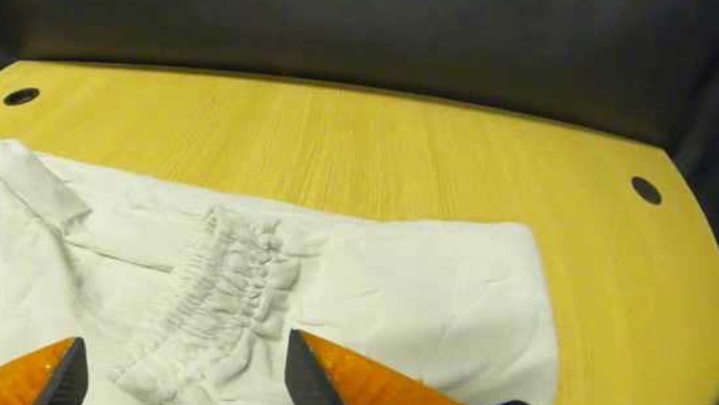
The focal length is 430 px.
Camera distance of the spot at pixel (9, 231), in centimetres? 23 centimetres from the camera.
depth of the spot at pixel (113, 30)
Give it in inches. The spot at pixel (113, 30) sits about 18 inches away.
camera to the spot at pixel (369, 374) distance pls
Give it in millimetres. It's roughly 126 millimetres from the lens.
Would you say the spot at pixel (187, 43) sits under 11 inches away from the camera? No
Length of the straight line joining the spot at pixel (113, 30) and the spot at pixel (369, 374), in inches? Straight line: 23 inches.
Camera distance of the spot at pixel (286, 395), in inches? 7 inches or so.
